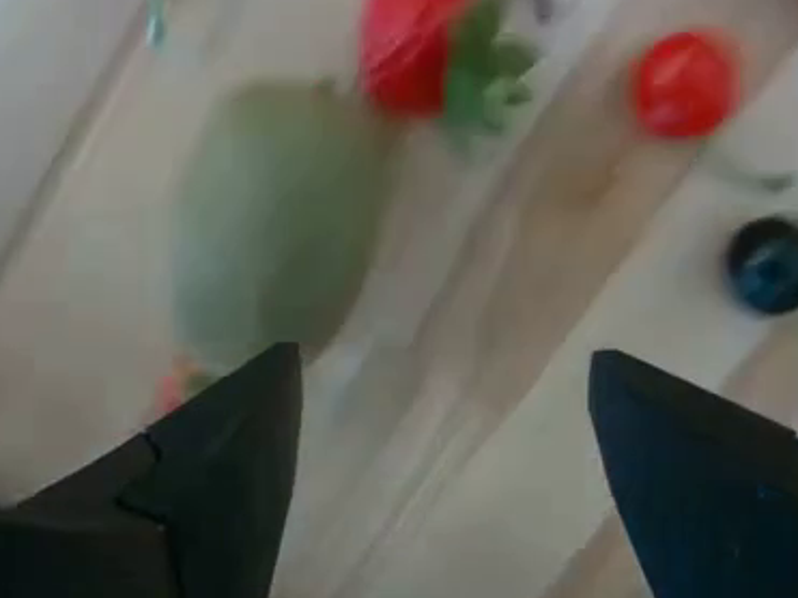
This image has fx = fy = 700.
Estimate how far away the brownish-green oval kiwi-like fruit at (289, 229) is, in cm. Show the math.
Actual span ≈ 4.5 cm
Endpoints: (174, 224), (374, 233)
Span in pixels = √((374 - 174)² + (233 - 224)²) = 200 px
Distance from the camera = focal length · actual span / span in pixels = 700 · 4.5 / 200 = 15.8 cm
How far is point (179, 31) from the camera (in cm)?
17.8
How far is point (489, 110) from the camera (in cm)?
15.4
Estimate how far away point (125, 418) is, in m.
0.204
